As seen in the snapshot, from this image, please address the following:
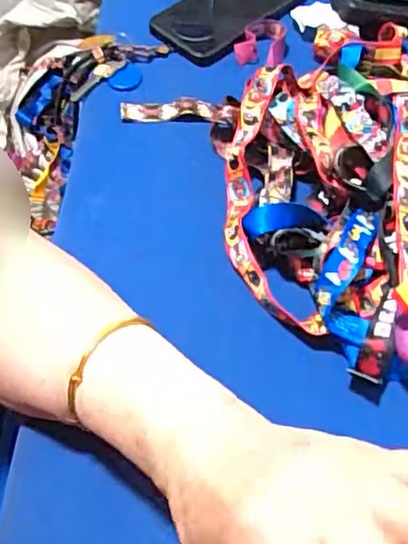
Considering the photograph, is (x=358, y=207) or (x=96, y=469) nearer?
(x=96, y=469)

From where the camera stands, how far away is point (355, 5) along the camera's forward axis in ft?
1.86

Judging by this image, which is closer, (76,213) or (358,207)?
(358,207)

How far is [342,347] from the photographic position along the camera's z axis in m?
0.41

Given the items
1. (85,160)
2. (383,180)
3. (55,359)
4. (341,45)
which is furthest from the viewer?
(85,160)

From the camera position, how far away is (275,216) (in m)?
0.42

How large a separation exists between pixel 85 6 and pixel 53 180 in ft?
1.03

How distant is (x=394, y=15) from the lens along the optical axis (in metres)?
0.57

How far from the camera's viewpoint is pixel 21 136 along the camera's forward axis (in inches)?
41.38

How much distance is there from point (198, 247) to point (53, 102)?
1.888ft

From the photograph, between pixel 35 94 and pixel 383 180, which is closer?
pixel 383 180

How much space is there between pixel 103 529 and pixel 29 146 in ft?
2.69

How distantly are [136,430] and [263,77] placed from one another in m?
0.31

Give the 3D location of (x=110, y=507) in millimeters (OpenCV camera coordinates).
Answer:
(-53, 129, 365)

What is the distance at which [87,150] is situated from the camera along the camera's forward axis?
23.17 inches

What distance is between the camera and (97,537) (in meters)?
0.36

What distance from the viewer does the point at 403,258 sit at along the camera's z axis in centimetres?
39.7

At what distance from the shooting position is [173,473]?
0.29 meters

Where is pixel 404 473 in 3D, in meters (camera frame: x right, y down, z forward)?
(0.079, 0.077, 0.253)

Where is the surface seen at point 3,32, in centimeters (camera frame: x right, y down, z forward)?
(-37.1, -44.1, 105.9)

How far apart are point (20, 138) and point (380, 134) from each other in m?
0.78

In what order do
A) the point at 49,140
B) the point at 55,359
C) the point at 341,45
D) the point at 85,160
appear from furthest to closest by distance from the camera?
the point at 49,140
the point at 85,160
the point at 341,45
the point at 55,359

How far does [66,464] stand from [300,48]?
1.390 ft
